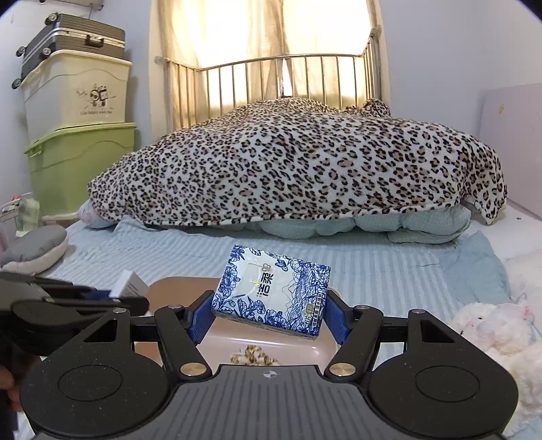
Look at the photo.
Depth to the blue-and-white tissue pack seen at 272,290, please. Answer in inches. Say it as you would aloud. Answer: Five inches.
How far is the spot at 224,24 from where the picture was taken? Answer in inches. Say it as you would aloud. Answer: Sixty-one inches.
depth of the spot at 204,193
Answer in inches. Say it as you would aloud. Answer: Thirty inches.
